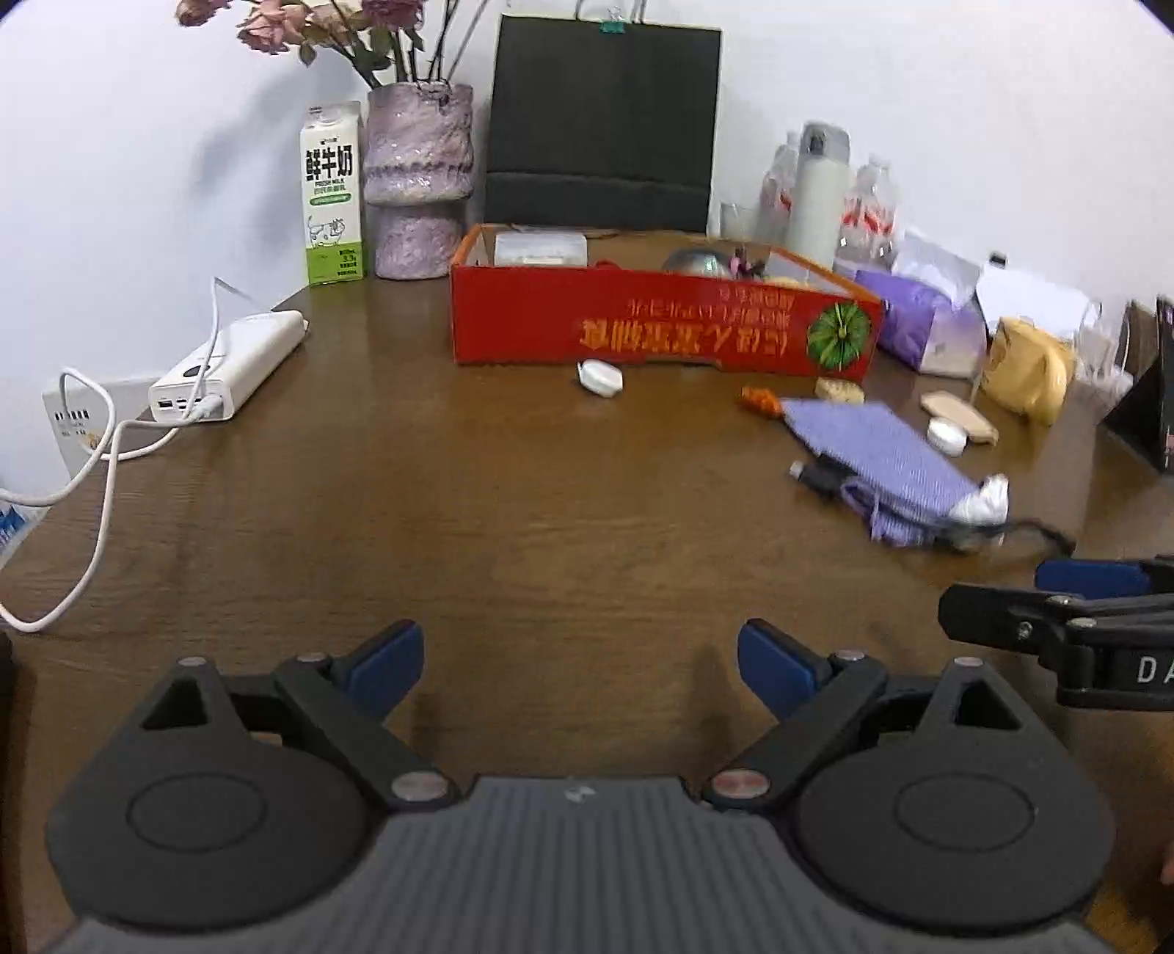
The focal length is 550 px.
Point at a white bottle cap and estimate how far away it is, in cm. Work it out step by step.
Pixel: (601, 379)
Endpoints: (578, 369), (622, 387)
Size in pixels = sqrt((622 - 578)^2 + (387 - 369)^2) = 48 px
Physical size ≈ 2.9 cm
Distance from the camera = focal length * physical size / size in pixels = 550 * 2.9 / 48 = 33.2 cm
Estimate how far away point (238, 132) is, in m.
0.532
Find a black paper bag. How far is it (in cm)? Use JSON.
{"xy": [601, 114], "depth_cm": 49.5}
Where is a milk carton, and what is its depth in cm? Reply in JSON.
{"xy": [332, 213], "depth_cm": 53.9}
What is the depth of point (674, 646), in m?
0.178
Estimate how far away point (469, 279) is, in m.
0.326
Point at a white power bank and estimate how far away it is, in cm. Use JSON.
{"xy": [246, 352], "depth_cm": 31.2}
